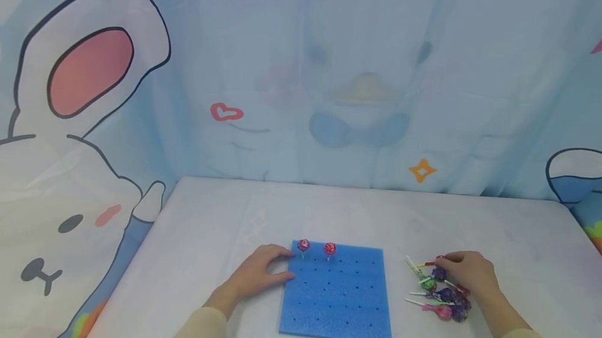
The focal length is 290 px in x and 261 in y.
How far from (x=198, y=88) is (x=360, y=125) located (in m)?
0.347

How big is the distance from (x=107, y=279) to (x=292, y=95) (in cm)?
54.2

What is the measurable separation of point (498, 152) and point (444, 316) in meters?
0.388

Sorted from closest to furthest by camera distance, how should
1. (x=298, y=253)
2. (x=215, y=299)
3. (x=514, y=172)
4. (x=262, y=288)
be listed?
(x=215, y=299) < (x=262, y=288) < (x=298, y=253) < (x=514, y=172)

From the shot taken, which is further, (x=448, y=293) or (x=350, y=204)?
(x=350, y=204)

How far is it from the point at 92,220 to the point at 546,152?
0.927 meters

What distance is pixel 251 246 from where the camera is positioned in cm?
67.8

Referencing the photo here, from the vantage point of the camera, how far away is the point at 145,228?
69.1 cm

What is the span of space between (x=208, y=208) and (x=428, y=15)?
649 mm

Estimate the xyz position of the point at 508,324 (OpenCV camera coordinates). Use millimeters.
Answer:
(294, 244, 441)

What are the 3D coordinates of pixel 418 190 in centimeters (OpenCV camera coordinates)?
(31.2, 6.2, 79.9)

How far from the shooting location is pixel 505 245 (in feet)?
2.166

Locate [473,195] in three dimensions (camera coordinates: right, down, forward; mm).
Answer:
(447, 74, 780)

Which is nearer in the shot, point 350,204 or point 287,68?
point 287,68

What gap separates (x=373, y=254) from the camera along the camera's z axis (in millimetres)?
642

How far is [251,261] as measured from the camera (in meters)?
0.588

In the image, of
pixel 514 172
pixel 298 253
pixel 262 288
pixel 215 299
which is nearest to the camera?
pixel 215 299

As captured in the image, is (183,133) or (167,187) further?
(167,187)

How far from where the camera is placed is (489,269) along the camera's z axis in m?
0.528

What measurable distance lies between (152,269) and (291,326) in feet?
1.097

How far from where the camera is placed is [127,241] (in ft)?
2.068

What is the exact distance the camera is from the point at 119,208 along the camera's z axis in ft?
1.889

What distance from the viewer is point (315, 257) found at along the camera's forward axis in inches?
25.11
